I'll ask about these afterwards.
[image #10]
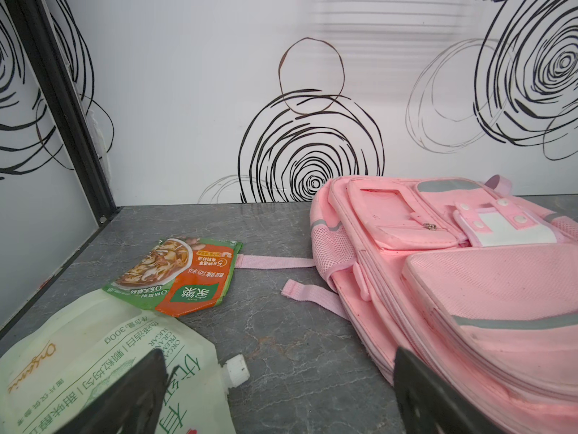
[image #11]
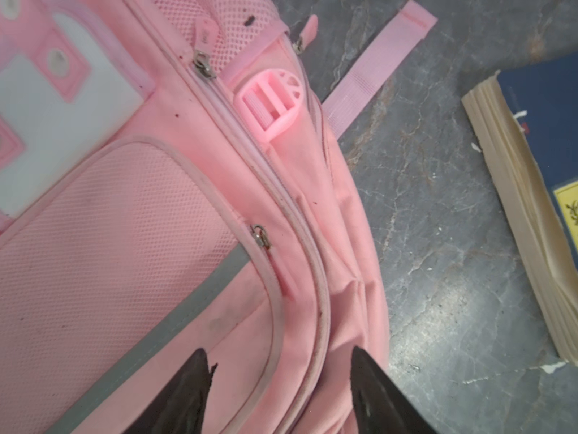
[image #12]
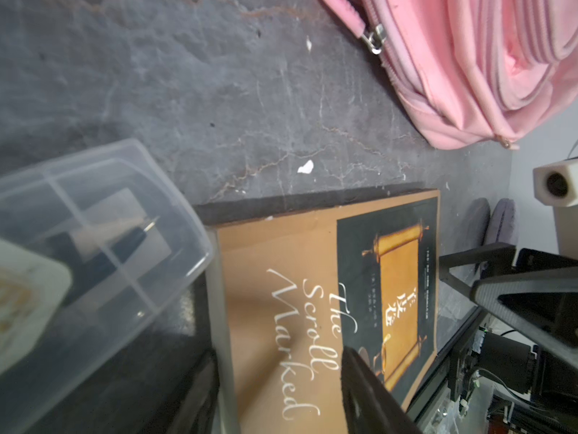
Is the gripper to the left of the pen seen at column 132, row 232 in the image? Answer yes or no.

No

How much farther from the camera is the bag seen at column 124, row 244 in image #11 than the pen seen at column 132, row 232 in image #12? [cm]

5.7 centimeters

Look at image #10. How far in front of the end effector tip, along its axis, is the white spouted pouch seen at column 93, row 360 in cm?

Approximately 7.5 centimeters

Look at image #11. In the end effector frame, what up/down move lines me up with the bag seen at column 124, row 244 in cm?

Up by 2.3 centimeters

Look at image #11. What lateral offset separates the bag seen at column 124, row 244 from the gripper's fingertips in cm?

Left by 7.8 centimeters

